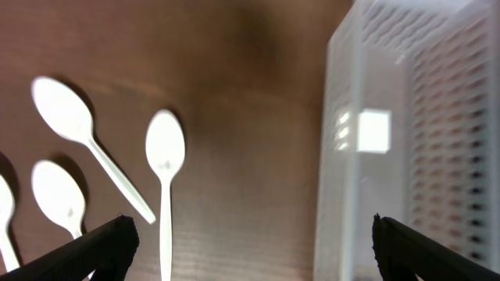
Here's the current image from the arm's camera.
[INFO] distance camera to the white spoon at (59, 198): 24.1 centimetres.
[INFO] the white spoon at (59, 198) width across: 4.0 centimetres.
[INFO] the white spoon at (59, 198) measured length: 6.7 centimetres.
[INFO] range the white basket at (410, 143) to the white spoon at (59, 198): 38.0 centimetres.
